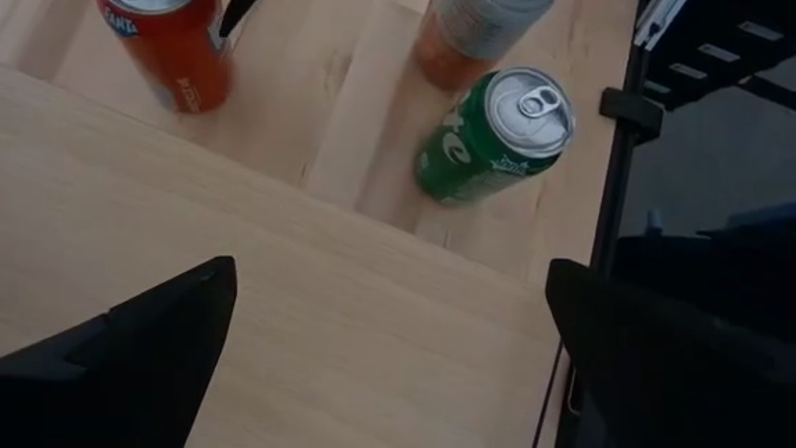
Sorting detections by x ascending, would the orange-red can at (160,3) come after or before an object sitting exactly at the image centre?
Before.
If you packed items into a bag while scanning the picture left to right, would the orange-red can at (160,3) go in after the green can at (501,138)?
No.
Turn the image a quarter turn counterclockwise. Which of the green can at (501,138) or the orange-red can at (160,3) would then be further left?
The orange-red can.
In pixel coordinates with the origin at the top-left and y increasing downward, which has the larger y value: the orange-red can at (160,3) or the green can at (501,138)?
The green can.
